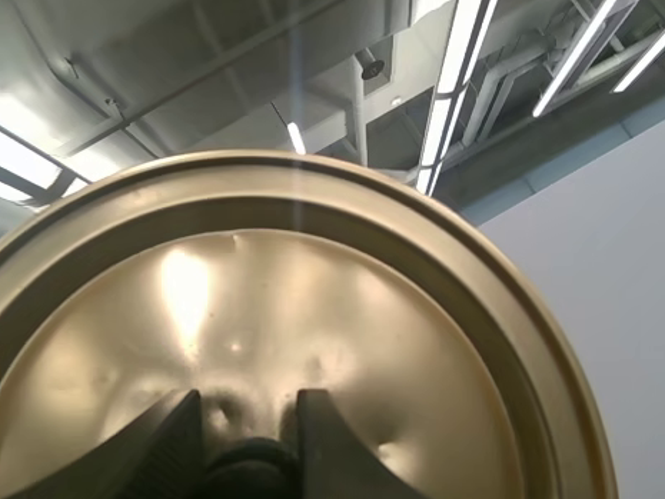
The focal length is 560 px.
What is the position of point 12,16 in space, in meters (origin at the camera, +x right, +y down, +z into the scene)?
(-0.798, -0.581, 1.361)

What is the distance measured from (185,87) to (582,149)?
109.29 inches

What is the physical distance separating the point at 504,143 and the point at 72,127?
2.836 metres

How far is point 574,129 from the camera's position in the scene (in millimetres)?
3668

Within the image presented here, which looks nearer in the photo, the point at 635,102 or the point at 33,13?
the point at 33,13

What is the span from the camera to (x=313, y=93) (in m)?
2.399

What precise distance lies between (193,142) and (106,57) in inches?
21.67

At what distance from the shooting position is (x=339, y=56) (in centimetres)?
203.5

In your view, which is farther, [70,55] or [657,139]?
[70,55]

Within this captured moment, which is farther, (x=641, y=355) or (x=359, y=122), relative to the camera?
(x=359, y=122)

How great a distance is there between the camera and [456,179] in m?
3.789

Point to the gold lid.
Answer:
[272, 289]

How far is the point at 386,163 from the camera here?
352.1 centimetres

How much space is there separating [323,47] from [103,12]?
76.2cm

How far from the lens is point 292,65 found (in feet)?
6.396

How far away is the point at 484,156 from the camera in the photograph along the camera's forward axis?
12.378ft

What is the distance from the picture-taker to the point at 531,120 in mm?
3741

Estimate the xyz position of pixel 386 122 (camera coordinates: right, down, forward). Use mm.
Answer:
(312, -740, 3288)
